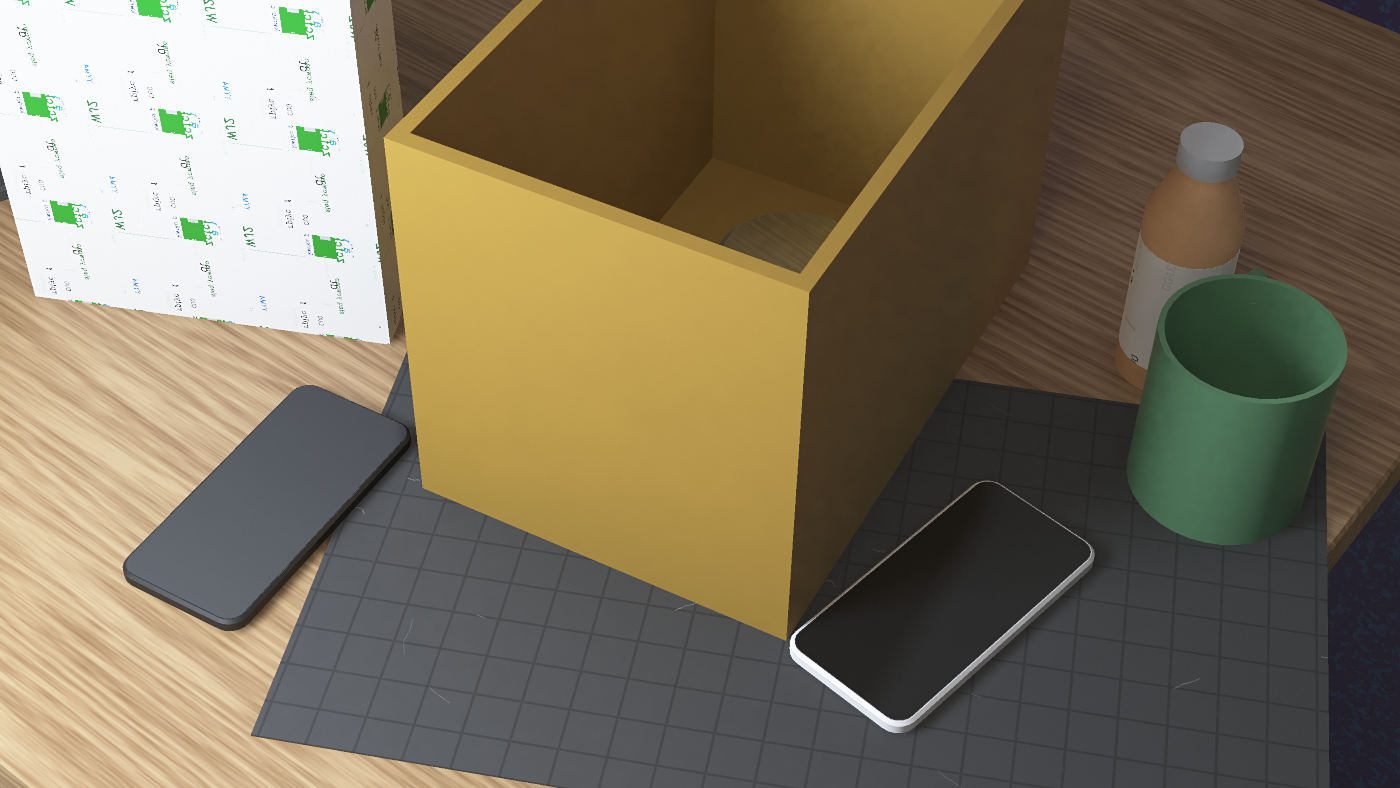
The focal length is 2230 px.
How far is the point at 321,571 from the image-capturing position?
105.9 cm

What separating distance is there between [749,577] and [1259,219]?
41.6 centimetres

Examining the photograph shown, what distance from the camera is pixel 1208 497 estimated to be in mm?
1058

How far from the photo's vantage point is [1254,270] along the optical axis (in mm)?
1094

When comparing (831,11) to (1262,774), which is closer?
(1262,774)

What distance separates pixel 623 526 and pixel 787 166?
298mm

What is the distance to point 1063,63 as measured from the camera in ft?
4.428

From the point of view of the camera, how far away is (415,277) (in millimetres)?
992

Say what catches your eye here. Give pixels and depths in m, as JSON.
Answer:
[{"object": "phone", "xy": [267, 507], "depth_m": 1.076}]

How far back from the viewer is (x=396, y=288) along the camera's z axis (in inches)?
45.90

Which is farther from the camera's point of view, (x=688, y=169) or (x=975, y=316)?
(x=688, y=169)

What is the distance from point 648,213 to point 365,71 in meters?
0.215

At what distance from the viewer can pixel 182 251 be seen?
1.147 metres

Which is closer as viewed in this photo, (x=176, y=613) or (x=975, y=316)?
(x=176, y=613)

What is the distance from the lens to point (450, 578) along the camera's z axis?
1057 mm

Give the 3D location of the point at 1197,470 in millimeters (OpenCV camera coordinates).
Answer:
(235, 36, 1050)

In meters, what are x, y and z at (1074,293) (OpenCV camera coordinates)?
(0.203, -0.054, 1.205)

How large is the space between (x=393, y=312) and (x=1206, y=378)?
419 millimetres
